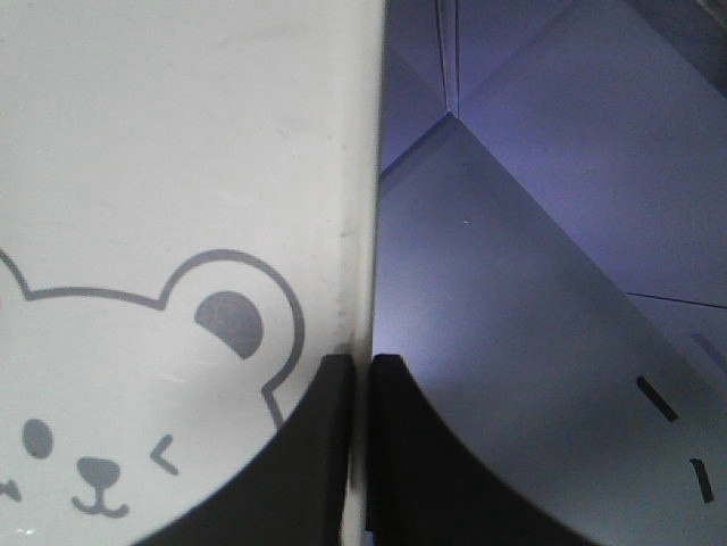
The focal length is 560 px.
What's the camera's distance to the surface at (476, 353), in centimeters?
95
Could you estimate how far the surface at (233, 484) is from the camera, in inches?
3
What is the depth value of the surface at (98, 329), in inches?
6
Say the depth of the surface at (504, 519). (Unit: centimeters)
6
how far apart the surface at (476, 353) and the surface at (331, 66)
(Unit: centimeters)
87
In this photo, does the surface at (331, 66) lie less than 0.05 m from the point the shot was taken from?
Nope.
